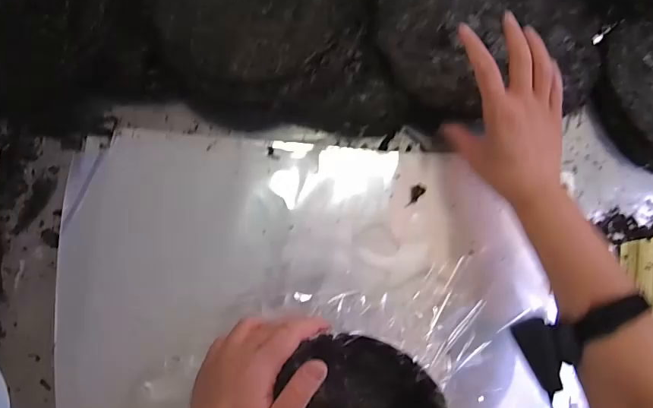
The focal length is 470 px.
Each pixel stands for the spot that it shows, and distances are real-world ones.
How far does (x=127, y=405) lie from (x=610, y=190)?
0.579 metres

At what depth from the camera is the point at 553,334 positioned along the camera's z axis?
0.317 meters

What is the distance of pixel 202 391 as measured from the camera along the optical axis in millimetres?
337

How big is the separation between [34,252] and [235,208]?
0.227 m

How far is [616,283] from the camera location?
12.14 inches

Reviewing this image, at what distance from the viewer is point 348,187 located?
1.482 feet

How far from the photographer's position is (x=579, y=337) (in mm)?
309

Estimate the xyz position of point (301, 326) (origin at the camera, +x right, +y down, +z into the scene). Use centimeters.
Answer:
(-1.9, 9.4, 35.1)

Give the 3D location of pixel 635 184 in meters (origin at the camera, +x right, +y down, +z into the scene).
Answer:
(0.390, -0.014, 0.500)

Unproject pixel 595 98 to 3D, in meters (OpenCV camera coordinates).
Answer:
(0.327, -0.121, 0.492)

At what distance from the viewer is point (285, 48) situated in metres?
0.398

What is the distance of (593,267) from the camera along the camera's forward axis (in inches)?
12.55

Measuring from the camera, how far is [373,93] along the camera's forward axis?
44.1cm

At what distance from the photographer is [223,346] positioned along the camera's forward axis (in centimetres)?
36.1

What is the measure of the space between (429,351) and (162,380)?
0.790 ft
